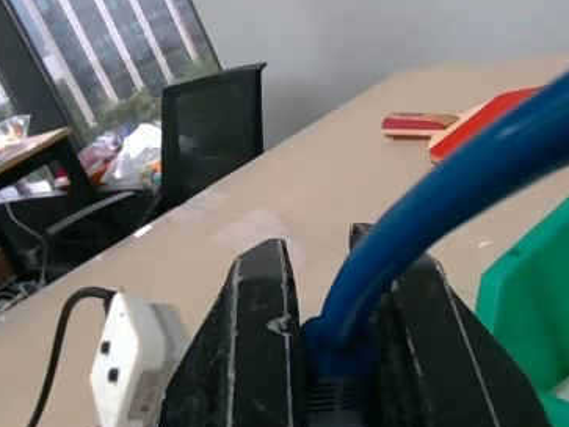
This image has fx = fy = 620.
1. whats closer to the camera pixel (193,203) or pixel (467,394)
[a] pixel (193,203)
[b] pixel (467,394)
[b]
2. Depth reading at pixel (344,393)?
[a] 0.08 m
[b] 0.15 m
[a]
3. As seen in the photo, which lies farther from the camera: pixel (226,322) or pixel (554,116)?
[a] pixel (554,116)
[b] pixel (226,322)
[b]
